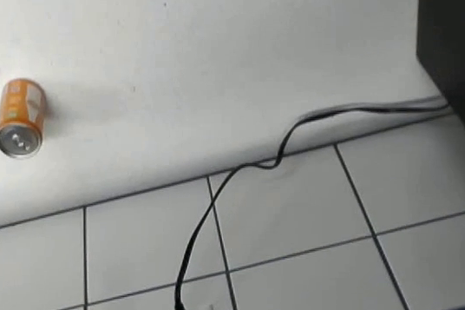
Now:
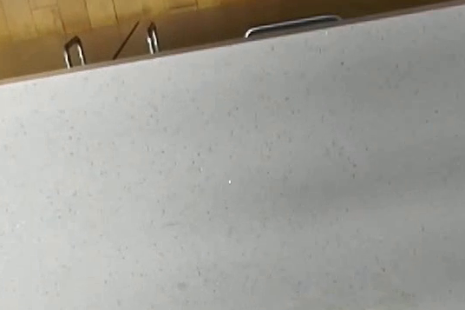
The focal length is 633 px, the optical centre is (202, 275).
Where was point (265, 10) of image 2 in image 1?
out of view
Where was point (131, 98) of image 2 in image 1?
out of view
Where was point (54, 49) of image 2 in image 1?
out of view
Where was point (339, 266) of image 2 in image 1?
out of view
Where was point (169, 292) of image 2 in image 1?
out of view
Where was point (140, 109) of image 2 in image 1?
out of view
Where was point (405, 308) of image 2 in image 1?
out of view
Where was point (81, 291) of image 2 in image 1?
out of view
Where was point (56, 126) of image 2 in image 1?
out of view
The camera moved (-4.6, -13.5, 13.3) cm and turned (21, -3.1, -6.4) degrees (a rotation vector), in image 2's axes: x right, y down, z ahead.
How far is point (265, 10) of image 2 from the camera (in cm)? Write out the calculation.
Match in image 1: out of view, so can't triangulate
Depth by eye ≈ 120.7 cm
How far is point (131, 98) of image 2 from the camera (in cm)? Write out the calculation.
Match in image 1: out of view, so can't triangulate
Depth by eye ≈ 58.5 cm
